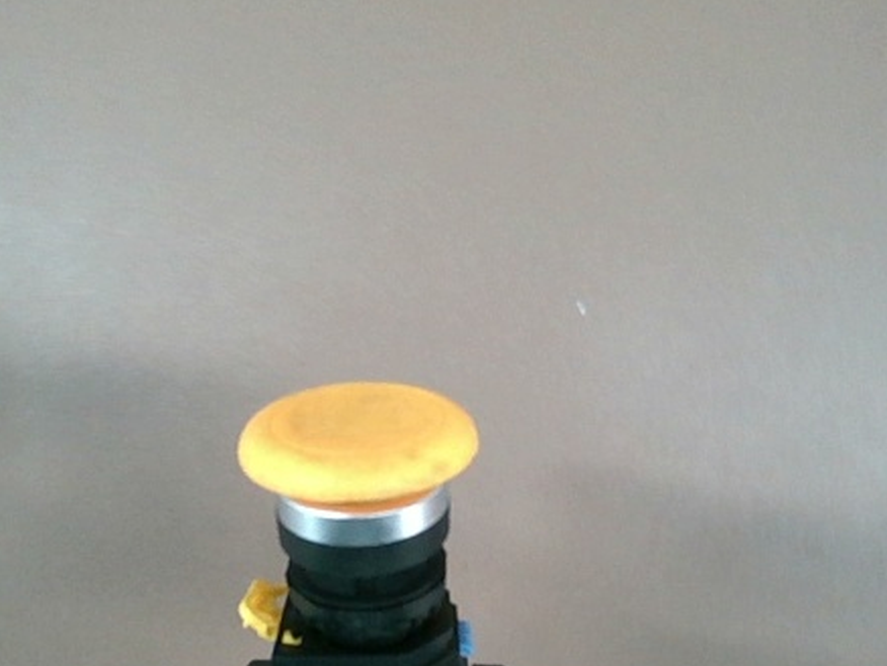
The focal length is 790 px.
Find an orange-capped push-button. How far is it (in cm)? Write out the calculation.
Position in the image: (353, 448)
Edges: (239, 448), (476, 448)
Span in pixels = 476 - 239 = 237 px
Real span ~ 3.7 cm
Distance from the camera = focal length * real span / span in pixels = 790 * 3.7 / 237 = 12.3 cm
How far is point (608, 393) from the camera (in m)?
0.290
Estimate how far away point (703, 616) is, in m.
0.293
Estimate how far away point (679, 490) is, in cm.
29.0
